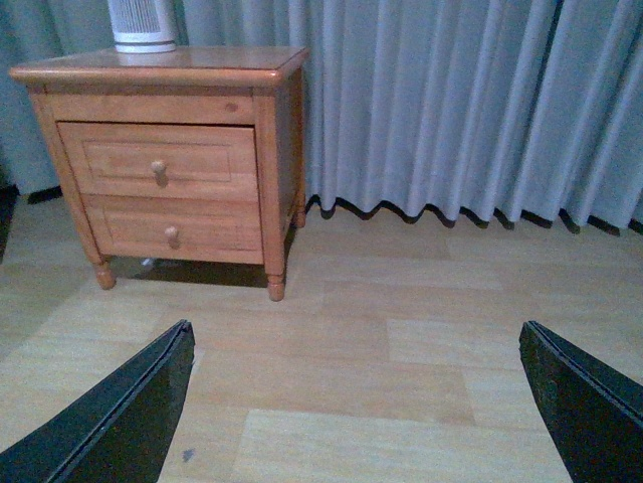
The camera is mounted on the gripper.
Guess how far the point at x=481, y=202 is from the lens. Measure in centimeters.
118
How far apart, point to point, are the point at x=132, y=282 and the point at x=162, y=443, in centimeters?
100
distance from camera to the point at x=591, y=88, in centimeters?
97
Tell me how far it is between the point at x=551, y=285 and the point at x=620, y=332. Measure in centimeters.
19
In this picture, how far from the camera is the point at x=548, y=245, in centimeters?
117
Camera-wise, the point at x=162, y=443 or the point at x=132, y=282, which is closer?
point at x=162, y=443
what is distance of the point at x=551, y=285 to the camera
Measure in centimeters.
101
